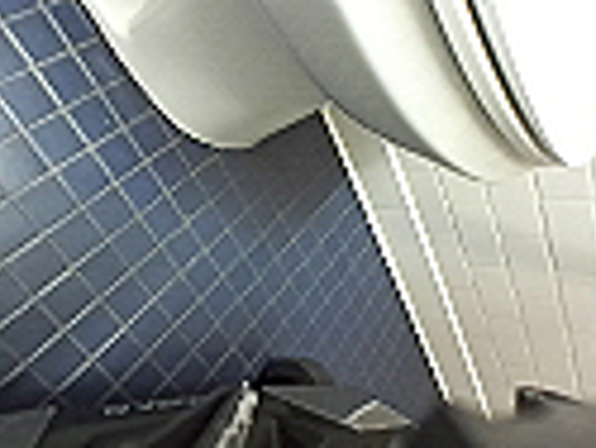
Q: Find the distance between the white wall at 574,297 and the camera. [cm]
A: 75.9 cm
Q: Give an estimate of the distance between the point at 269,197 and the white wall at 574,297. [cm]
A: 57.4 cm
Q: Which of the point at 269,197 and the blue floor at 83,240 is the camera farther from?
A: the point at 269,197
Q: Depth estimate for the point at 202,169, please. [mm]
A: 629 mm
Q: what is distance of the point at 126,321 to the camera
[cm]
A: 54.3 cm
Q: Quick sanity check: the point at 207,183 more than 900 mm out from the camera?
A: no
